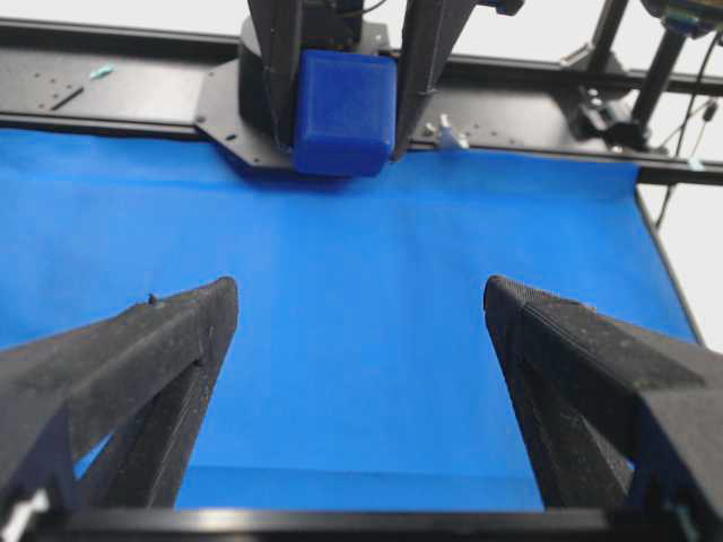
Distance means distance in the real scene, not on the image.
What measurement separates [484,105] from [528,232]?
0.189 metres

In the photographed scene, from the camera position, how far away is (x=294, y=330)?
521 mm

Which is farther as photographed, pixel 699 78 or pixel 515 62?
pixel 515 62

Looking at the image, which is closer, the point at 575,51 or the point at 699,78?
the point at 699,78

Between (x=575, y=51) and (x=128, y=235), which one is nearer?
(x=128, y=235)

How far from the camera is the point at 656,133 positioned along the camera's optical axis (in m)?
0.744

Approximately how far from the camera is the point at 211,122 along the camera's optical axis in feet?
2.110

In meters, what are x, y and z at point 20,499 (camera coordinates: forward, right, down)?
(0.086, -0.040, 0.028)

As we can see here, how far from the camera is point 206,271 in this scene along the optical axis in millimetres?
552

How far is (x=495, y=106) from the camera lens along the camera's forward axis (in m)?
0.747

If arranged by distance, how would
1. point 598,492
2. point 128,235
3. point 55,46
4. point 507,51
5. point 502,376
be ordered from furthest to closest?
point 507,51, point 55,46, point 128,235, point 502,376, point 598,492

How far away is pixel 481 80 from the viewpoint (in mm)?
782

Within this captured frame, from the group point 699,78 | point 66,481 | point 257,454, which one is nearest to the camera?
point 66,481

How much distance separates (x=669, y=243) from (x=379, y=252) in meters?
0.258

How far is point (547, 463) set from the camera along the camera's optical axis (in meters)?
0.128

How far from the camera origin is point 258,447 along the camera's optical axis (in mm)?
452

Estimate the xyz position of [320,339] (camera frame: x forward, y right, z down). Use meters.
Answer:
(0.517, -0.021, 0.053)

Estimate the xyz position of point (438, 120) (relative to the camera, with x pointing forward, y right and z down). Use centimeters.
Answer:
(72.0, 9.0, -14.6)

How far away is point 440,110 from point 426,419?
36.7cm

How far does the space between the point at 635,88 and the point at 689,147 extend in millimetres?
103

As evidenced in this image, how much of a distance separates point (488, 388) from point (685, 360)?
407mm

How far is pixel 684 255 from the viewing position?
61.5cm
